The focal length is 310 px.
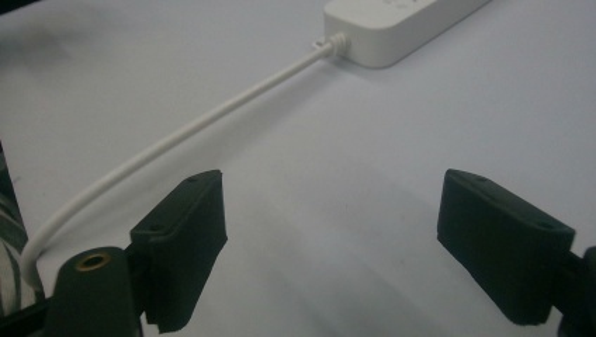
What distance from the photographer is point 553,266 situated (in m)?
0.063

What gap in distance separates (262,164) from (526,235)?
135 millimetres

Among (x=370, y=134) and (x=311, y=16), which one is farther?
(x=311, y=16)

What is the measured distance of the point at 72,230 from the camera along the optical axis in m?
0.166

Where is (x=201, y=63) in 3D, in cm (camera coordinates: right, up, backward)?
(-8.3, 9.1, -26.5)

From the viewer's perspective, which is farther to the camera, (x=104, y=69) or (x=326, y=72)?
(x=104, y=69)

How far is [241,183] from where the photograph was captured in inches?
6.80

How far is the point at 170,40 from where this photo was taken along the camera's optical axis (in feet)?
1.001

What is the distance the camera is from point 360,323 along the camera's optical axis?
0.119m

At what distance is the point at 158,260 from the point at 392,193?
121 millimetres

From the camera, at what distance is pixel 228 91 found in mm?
233

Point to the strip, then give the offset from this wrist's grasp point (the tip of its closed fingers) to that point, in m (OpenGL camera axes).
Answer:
(401, 24), offset (0.061, 0.103, -0.092)

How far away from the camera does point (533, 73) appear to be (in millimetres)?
201

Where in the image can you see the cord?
[175,141]

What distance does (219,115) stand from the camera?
0.195 metres

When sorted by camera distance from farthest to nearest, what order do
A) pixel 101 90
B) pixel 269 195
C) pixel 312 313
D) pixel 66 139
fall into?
pixel 101 90 → pixel 66 139 → pixel 269 195 → pixel 312 313

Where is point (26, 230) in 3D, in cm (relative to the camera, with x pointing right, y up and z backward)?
(-15.3, -3.5, -17.1)

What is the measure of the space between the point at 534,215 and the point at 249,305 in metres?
0.107
